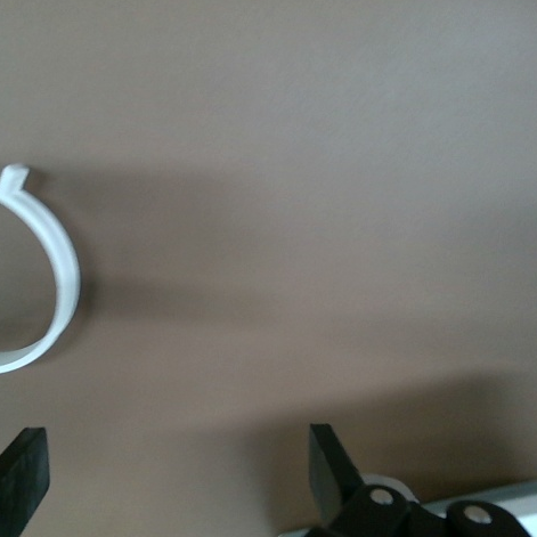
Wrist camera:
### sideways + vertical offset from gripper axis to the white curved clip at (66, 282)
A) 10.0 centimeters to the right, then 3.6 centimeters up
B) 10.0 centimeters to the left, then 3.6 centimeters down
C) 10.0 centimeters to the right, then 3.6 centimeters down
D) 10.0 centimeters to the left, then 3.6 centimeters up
D

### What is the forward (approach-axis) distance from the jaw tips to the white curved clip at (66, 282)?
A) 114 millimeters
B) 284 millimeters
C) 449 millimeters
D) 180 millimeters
D

